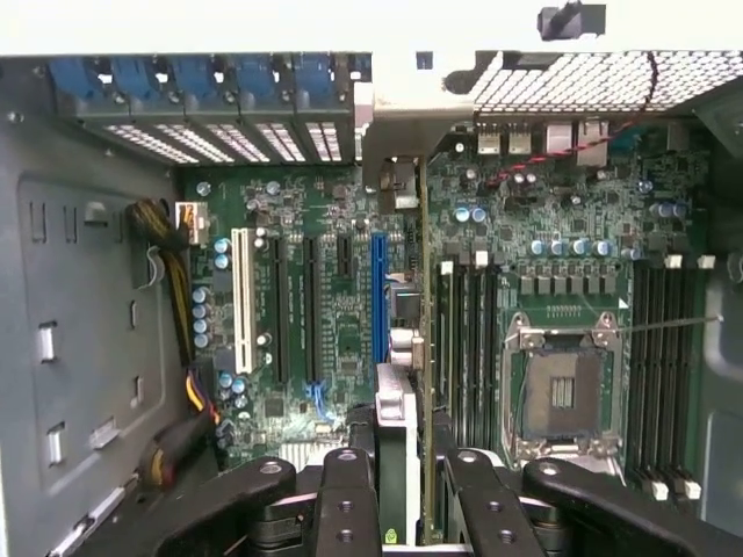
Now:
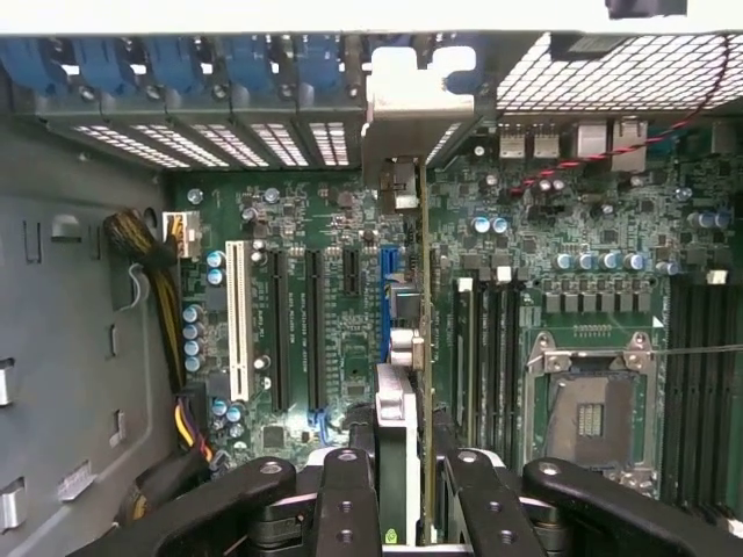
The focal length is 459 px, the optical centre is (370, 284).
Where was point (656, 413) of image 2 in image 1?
[622, 386]
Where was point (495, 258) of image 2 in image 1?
[474, 244]
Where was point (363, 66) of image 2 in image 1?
[351, 75]
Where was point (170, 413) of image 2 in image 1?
[181, 383]
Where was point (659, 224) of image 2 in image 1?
[624, 214]
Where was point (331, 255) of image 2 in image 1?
[326, 242]
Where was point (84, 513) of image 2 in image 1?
[110, 461]
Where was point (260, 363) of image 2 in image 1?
[262, 340]
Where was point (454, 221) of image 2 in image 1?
[437, 211]
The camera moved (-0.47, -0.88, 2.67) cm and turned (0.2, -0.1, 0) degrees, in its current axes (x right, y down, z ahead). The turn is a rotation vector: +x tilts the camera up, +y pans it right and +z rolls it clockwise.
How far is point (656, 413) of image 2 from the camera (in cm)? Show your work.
Match in image 1: (622, 386)
Lens distortion: small
Without the rotation = (622, 386) rotated by (-0.2, 0.1, 0) degrees = (623, 388)
Shift in x = 623 − 656 = -33 px
Pixels from centre = 623 − 370 = 253 px
Depth = (focal length × move right − pixels from centre × move ahead) ÷ shift = (459 × (-0.47) − 253 × 2.67) ÷ (-33) = (-215.73 − 675.51) ÷ (-33) = -891.24 ÷ (-33) = 27.0 cm
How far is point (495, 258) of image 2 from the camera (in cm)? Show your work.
Match in image 1: (474, 244)
Lens distortion: small
Without the rotation = (474, 244) rotated by (-0.2, 0.1, 0) degrees = (475, 246)
Shift in x = 475 − 495 = -20 px
Pixels from centre = 475 − 370 = 105 px
Depth = (focal length × move right − pixels from centre × move ahead) ÷ shift = (459 × (-0.47) − 105 × 2.67) ÷ (-20) = (-215.73 − 280.35) ÷ (-20) = -496.08 ÷ (-20) = 24.8 cm
